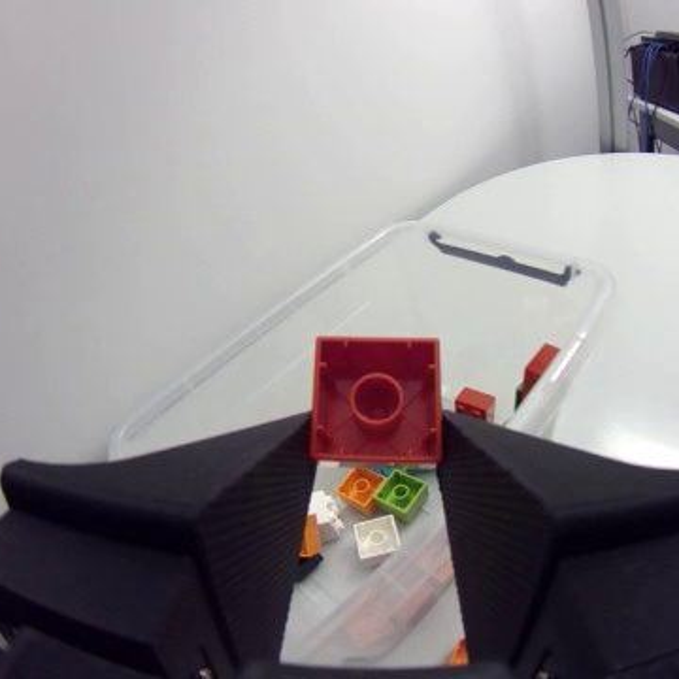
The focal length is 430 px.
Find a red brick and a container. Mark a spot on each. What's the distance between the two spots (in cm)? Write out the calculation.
Red brick: at (376, 398), depth ≈ 10.3 cm
Container: at (515, 266), depth ≈ 28.9 cm
Gap across the image ≈ 11.1 cm
Depth gap = 28.9 − 10.3 = 18.6 cm
Total distance = √(gap across the image² + depth gap²) = √(11.1² + 18.6²) = 21.7 cm
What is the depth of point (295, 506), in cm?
8.1
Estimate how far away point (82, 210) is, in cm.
37.8
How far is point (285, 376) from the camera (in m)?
0.295
